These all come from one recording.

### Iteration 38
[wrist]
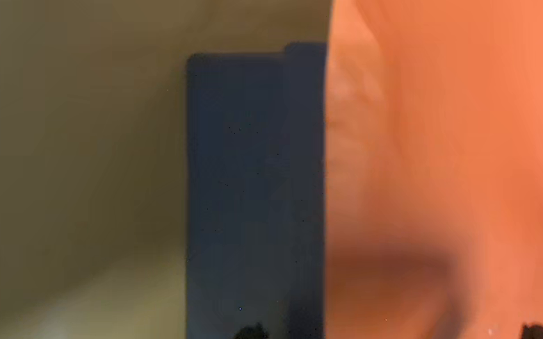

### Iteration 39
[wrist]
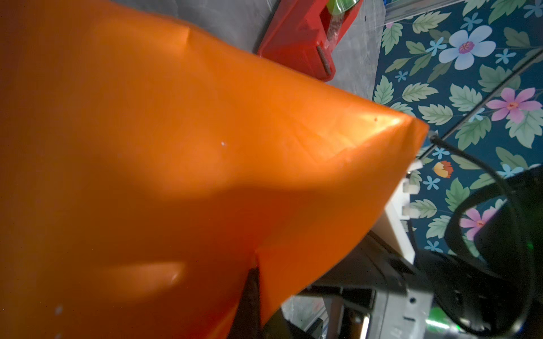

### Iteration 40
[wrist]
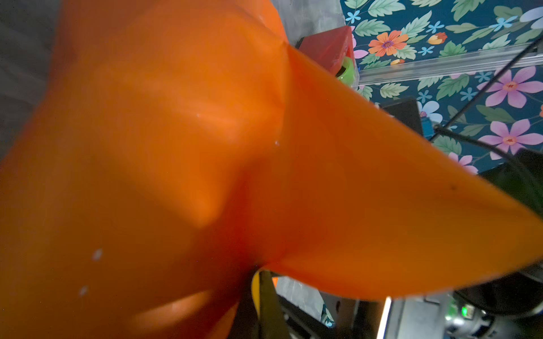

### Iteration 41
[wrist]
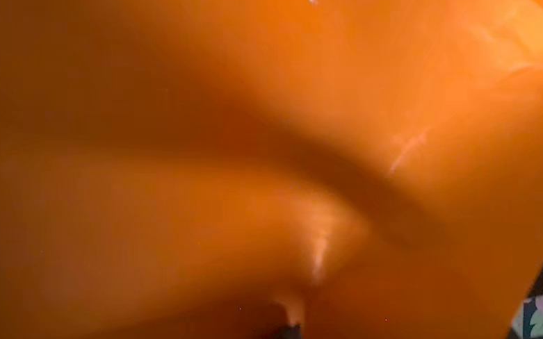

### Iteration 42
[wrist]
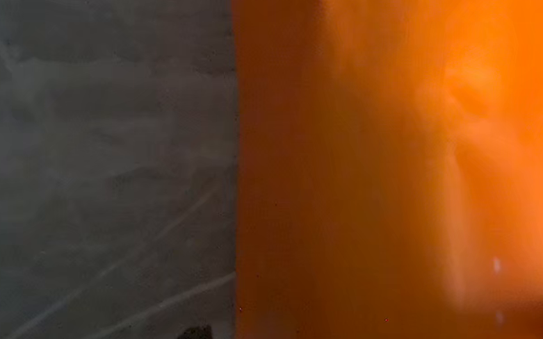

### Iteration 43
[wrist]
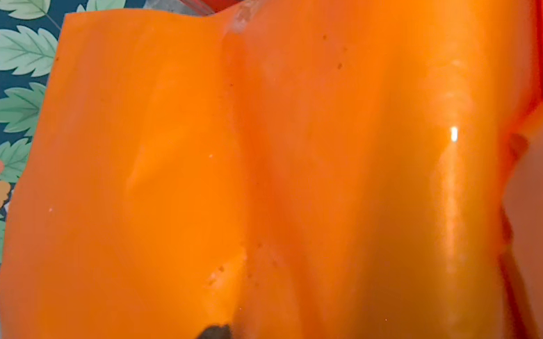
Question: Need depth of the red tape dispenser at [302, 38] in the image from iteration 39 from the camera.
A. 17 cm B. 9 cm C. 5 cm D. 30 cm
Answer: A.

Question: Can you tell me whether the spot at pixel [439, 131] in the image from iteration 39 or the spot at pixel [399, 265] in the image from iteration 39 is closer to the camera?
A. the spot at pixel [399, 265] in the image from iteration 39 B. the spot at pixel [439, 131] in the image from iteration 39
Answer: A.

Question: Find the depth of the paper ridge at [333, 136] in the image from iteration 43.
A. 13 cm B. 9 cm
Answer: B.

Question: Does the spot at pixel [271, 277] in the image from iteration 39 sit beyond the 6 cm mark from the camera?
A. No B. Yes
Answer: B.

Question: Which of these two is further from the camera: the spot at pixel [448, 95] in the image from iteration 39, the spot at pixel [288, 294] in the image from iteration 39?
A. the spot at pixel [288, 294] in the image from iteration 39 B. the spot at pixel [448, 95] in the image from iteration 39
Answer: B.

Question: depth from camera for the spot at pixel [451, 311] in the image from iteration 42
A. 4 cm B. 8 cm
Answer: B.

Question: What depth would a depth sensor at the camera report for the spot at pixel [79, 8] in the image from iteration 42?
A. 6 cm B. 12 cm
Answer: B.

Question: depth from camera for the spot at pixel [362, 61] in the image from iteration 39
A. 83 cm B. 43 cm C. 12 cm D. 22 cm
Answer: B.

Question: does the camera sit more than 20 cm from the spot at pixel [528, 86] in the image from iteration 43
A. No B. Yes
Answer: A.

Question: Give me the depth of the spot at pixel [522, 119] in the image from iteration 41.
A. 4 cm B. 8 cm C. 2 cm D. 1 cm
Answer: B.

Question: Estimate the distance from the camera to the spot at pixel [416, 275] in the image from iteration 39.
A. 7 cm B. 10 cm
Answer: B.

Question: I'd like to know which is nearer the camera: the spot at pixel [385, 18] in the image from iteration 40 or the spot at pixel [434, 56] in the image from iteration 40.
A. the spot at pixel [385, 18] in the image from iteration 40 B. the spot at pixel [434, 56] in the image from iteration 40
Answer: A.

